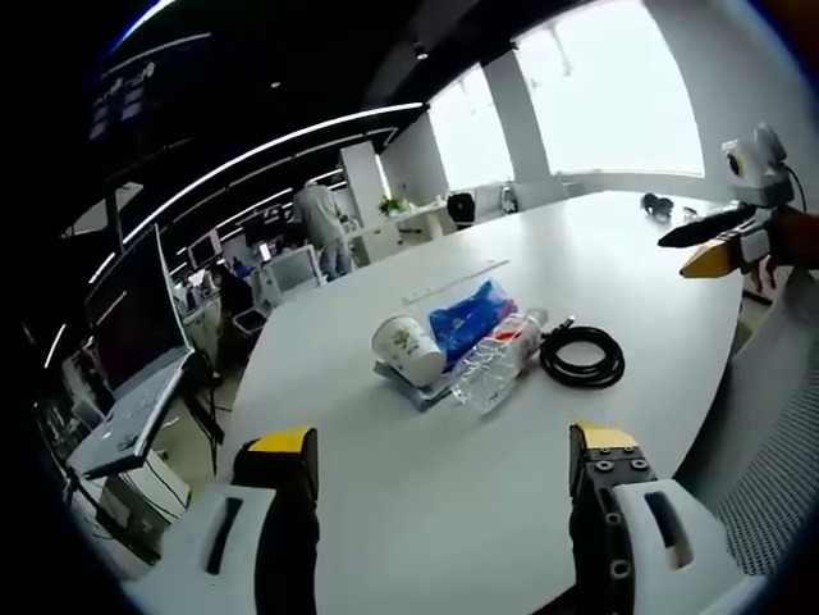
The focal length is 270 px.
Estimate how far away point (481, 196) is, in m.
2.441
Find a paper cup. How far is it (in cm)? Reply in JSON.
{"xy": [407, 347], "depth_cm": 32.1}
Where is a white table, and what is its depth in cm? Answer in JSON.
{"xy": [384, 513], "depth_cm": 19.4}
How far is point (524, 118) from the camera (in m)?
2.369
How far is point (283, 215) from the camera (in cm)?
281.5
